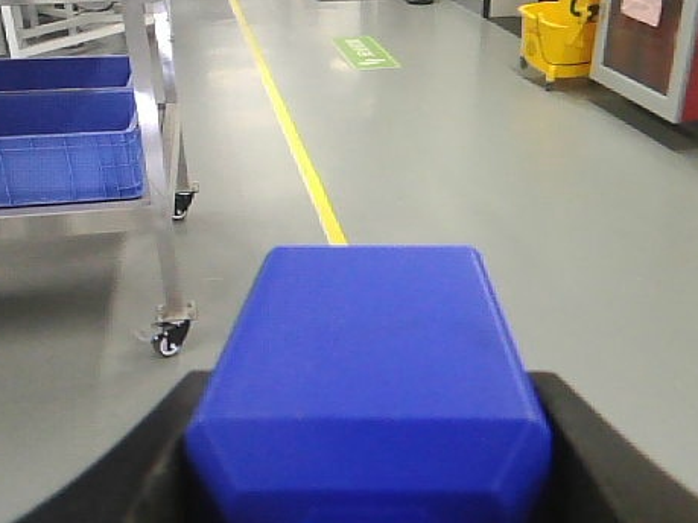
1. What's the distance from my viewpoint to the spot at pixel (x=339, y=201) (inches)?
100.4 inches.
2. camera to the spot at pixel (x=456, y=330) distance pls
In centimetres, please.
10.9 centimetres.
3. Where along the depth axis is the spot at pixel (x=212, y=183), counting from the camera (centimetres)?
267.3 centimetres.
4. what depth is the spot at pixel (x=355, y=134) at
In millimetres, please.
3106 millimetres.
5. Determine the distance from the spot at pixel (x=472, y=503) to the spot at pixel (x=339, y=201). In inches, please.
97.5 inches.
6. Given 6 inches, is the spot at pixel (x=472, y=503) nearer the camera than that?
Yes.
